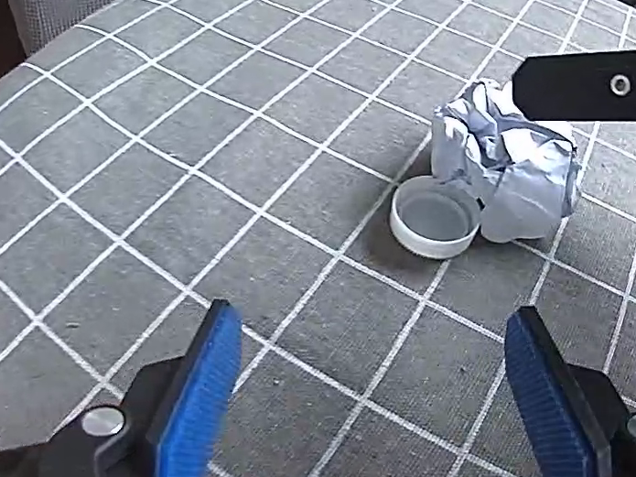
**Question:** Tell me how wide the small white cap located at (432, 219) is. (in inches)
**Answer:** 1.2in wide.

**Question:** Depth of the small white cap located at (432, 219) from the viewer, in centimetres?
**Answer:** Depth: 19.5cm.

